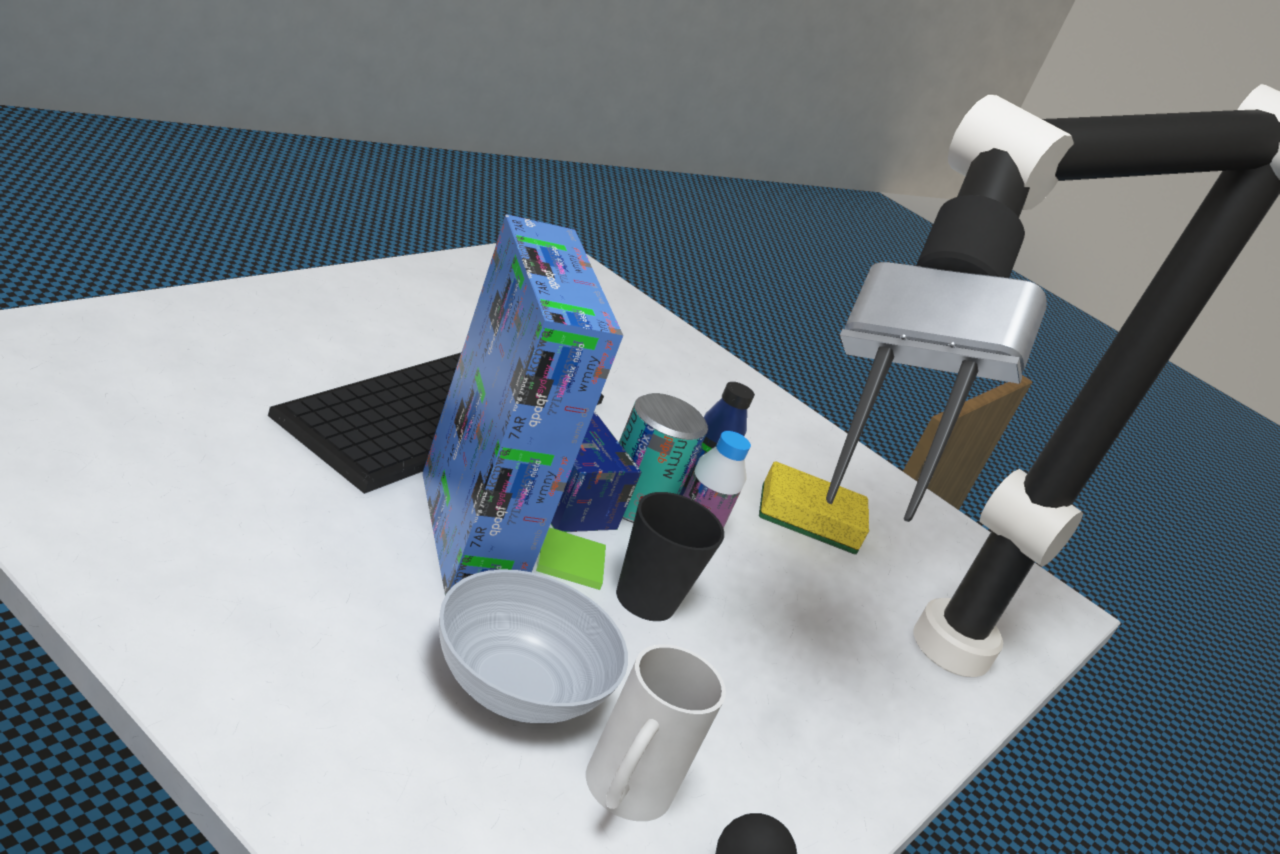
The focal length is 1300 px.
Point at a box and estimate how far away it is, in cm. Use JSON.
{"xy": [518, 401], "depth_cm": 96.2}
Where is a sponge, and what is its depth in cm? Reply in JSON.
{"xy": [810, 510], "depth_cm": 132.3}
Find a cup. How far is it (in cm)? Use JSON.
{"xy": [663, 561], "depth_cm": 108.5}
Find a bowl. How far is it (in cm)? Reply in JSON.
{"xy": [530, 646], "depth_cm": 103.5}
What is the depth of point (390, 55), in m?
4.113
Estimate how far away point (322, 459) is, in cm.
115.6
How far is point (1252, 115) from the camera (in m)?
1.004
